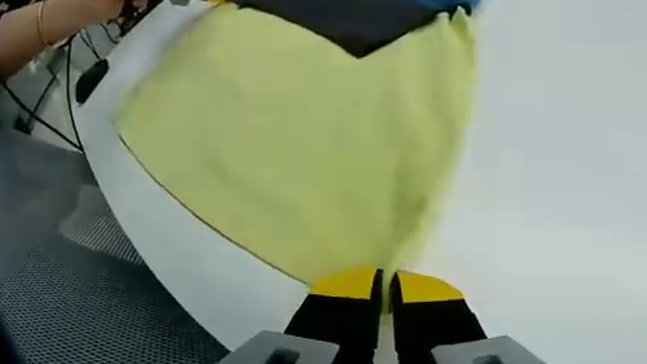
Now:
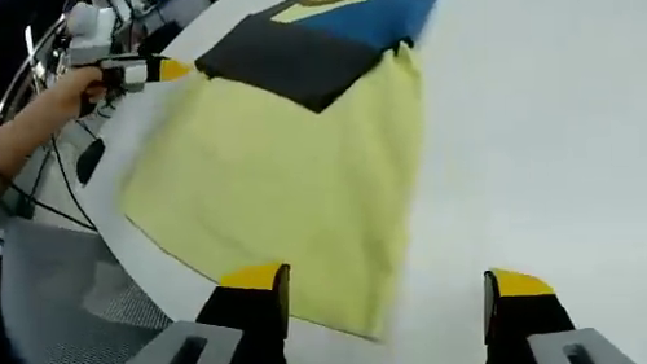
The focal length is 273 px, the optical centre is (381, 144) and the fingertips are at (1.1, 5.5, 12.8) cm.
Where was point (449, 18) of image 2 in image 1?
out of view
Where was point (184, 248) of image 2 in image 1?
[177, 179]
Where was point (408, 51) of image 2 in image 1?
[465, 17]
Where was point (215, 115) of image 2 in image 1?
[242, 46]
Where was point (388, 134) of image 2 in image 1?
[434, 92]
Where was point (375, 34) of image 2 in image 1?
out of view
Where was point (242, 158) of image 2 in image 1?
[262, 89]
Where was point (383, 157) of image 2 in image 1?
[428, 115]
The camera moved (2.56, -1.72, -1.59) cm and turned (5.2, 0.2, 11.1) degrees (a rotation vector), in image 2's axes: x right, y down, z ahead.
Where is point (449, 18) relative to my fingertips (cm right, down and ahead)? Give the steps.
In image 1: out of view, so can't triangulate
Depth ≈ 28.3 cm
Right of the camera ≈ 7.9 cm
Down from the camera ≈ -14.4 cm
From the fingertips = (right, down, depth) - fingertips = (7.9, -14.4, 28.3) - (1.1, 5.5, 12.8) = (6.8, -19.9, 15.5) cm
Would the fingertips close on that exact spot? no
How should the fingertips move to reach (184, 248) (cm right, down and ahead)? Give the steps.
In image 1: (177, 179)
Lens distortion: too large to triangulate
Depth ≈ 16.8 cm
Right of the camera ≈ -16.0 cm
Down from the camera ≈ 8.5 cm
From the fingertips = (right, down, depth) - fingertips = (-16.0, 8.5, 16.8) - (1.1, 5.5, 12.8) = (-17.1, 3.0, 4.0) cm
Would the fingertips close on that exact spot? no
